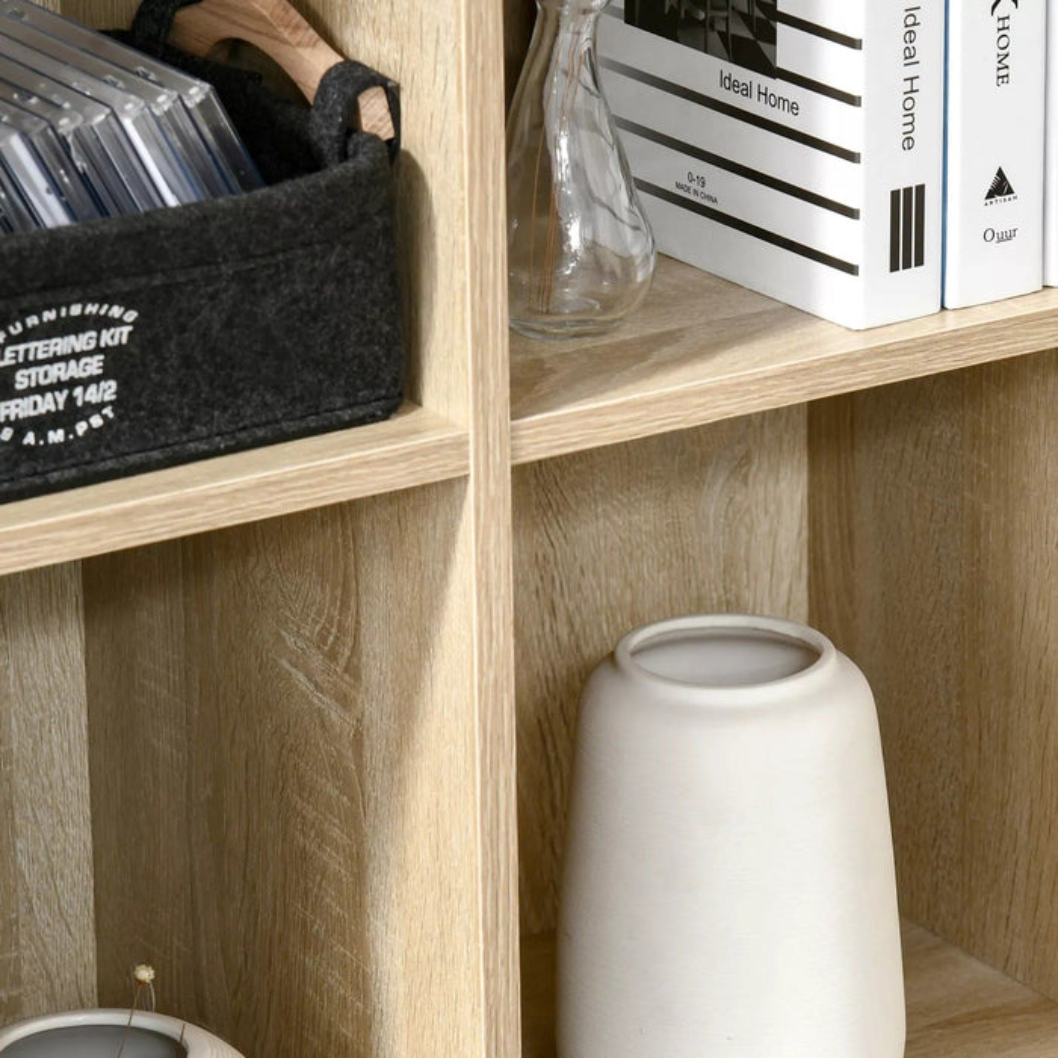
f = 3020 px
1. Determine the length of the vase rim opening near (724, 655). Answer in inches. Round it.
3in
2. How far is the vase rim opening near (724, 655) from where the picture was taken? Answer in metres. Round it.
1.20m
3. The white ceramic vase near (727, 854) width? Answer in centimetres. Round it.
12cm
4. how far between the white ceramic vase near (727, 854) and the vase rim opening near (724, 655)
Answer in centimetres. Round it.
11cm
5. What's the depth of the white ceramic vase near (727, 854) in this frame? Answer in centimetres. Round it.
112cm
